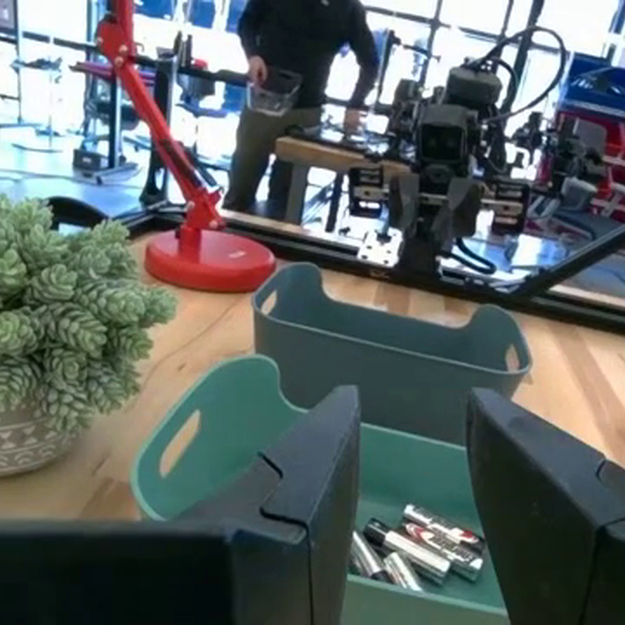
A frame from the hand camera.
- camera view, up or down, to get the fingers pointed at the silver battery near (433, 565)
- down
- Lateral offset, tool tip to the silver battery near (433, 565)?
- right by 24 millimeters
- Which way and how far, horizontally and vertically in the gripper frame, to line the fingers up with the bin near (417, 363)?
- right by 23 millimeters and down by 103 millimeters
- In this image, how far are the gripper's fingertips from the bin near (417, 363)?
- around 273 millimeters
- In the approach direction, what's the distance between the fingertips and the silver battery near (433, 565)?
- around 133 millimeters
